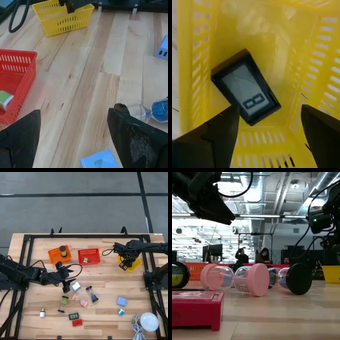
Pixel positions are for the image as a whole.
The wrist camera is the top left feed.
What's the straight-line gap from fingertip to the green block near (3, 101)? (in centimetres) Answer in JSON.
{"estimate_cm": 20.4}
